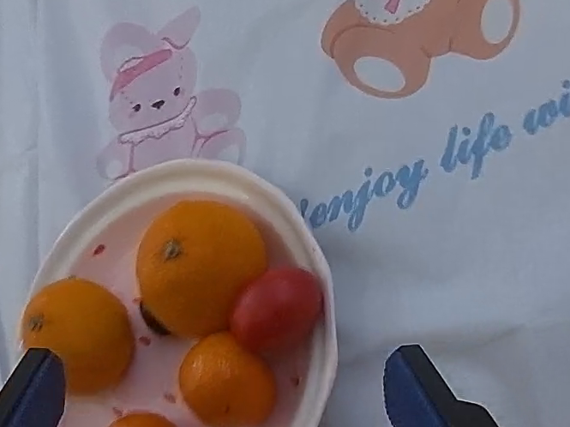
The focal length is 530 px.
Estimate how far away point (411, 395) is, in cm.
9.8
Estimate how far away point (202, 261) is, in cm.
22.0
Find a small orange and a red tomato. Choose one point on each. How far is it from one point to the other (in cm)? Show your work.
Small orange: at (71, 318), depth ≈ 25.2 cm
Red tomato: at (276, 314), depth ≈ 20.3 cm
Offset across the image ≈ 9.7 cm
Depth offset = 25.2 − 20.3 = 4.9 cm
Total distance = √(offset across the image² + depth offset²) = √(9.7² + 4.9²) = 10.9 cm
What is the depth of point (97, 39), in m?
0.382
